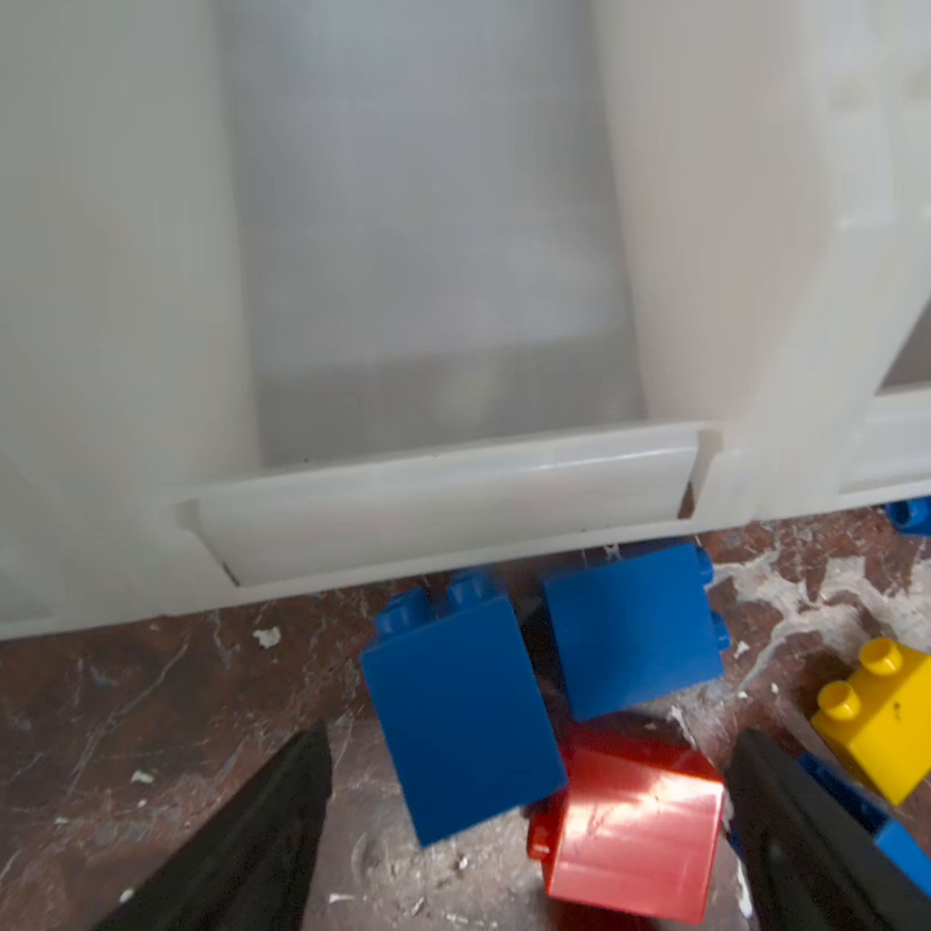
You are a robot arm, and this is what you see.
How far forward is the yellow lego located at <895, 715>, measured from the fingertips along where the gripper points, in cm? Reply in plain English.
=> Along where the gripper points, the separation between its tips and the yellow lego located at <895, 715> is 2.8cm.
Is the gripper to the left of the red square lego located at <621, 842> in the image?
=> yes
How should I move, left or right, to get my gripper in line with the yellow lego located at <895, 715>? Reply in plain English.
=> To line up with the yellow lego located at <895, 715>, the gripper must shift right.
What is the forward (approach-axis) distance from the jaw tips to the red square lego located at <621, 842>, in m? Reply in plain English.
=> Depth-wise, along the approach, the red square lego located at <621, 842> lies in front of the fingers by 0.011m.
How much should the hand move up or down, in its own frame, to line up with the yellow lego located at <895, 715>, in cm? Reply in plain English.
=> The gripper's vertical error to the yellow lego located at <895, 715>, expressed in its own frame, is 2.4cm down.
